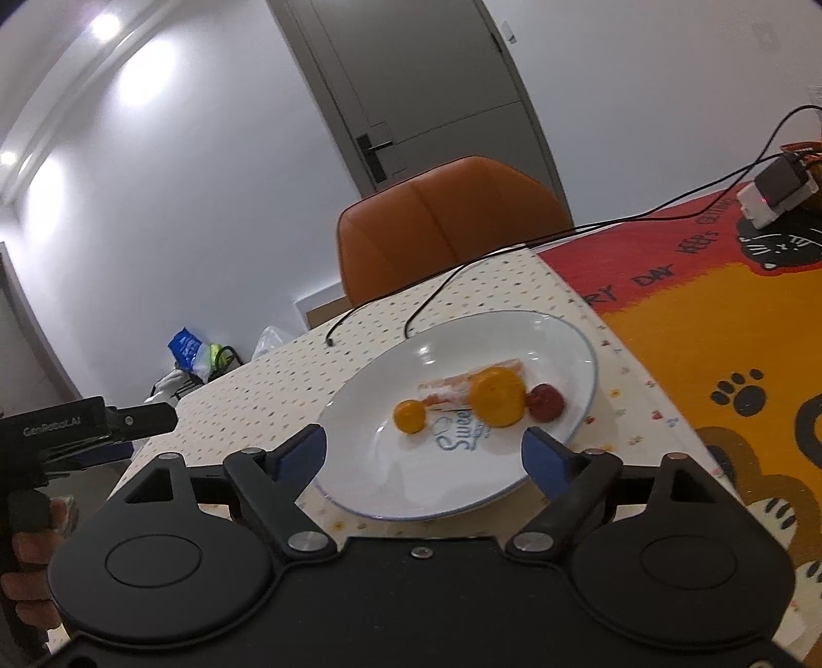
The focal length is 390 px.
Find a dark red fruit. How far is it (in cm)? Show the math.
Pixel: (546, 404)
Endpoints: (528, 411), (561, 394)
Apparent span = √((561 - 528)² + (411 - 394)²) = 37 px
Physical span ≈ 2.3 cm
Distance from the camera = focal length · physical span / apparent span = 390 · 2.3 / 37 = 24.2 cm
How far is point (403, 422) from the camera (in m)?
0.28
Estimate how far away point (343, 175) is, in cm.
161.3
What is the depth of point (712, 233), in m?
0.36
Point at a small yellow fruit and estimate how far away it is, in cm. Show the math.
Pixel: (409, 413)
Endpoints: (393, 416), (425, 416)
Apparent span = 425 - 393 = 32 px
Physical span ≈ 2.4 cm
Distance from the camera = focal length · physical span / apparent span = 390 · 2.4 / 32 = 29.2 cm
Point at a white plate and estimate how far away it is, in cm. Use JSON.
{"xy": [378, 471], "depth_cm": 26.2}
